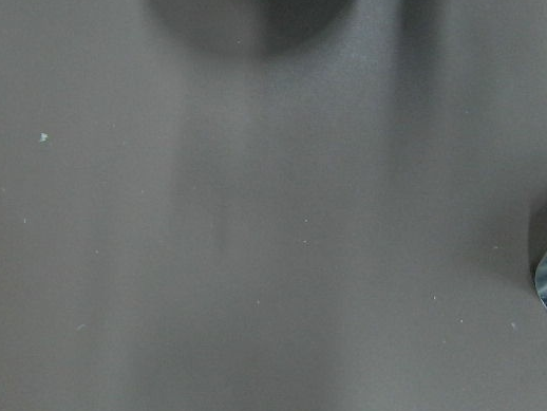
how far away is the spot at (x=314, y=45) from the camera in this shot
(Unit: millimeters) Digits only.
289

I'd like to know the distance between the spot at (x=272, y=352) and the spot at (x=170, y=47). (Unit: millimeters) Digits only.
192

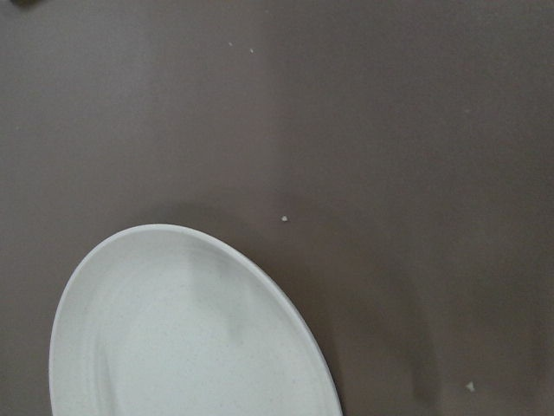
how far away is the spot at (x=366, y=172) from the camera in this shot
(Unit: millimeters) Digits only.
178

I'd like to know the distance between the spot at (x=51, y=131) and the spot at (x=366, y=172). (Unit: millimeters) Digits only.
238

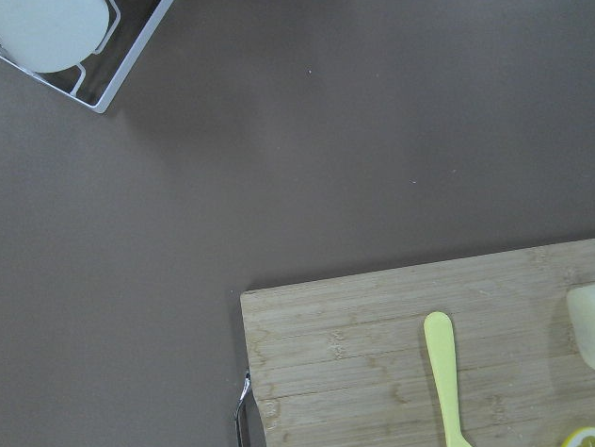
how far away is the spot at (x=84, y=428) from the camera in this shot
(Unit: millimeters) Digits only.
356

I'd like to know the distance between the spot at (x=333, y=335) and the spot at (x=84, y=428). (Unit: millimeters) Digits only.
218

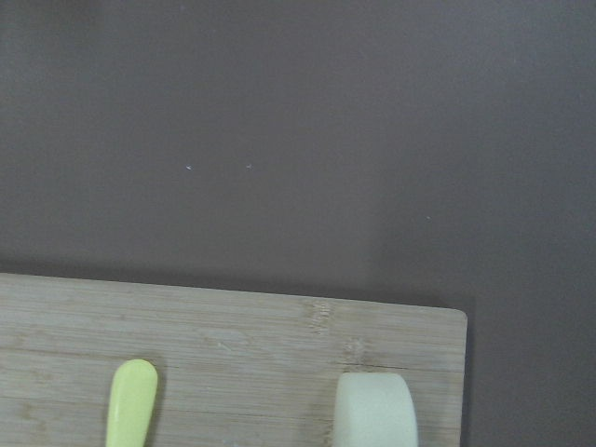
how far away is the spot at (x=529, y=181) from the camera in this shot
(Unit: millimeters) Digits only.
276

I'd like to know the distance between the spot at (x=379, y=254) and the spot at (x=240, y=31). (Unit: millimeters) Digits only.
164

